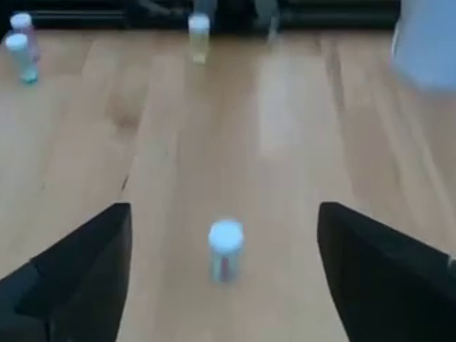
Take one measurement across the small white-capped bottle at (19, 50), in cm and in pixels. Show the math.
Actual size ≈ 6.7 cm
Opposite edges: (13, 33), (31, 83)
Apparent size = √((31 - 13)² + (83 - 33)²) = 53 px
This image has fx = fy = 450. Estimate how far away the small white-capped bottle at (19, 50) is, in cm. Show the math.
Depth = focal length × actual size / apparent size = 450 × 6.7 / 53 = 56.9 cm
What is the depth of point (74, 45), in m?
0.665
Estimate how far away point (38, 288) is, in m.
0.065
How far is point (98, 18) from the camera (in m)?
0.682
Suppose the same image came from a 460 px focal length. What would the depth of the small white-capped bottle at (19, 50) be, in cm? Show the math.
Depth = focal length × actual size / apparent size = 460 × 6.7 / 53 = 58.2 cm
